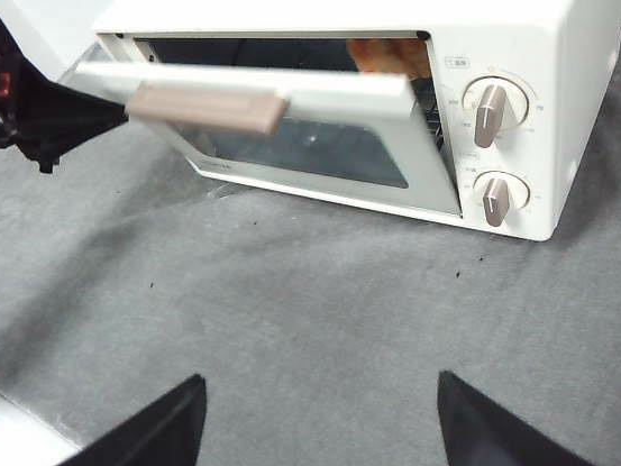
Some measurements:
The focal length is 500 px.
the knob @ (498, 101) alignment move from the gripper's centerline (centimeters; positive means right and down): 9.6, -5.7
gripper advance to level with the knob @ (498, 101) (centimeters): 18.3
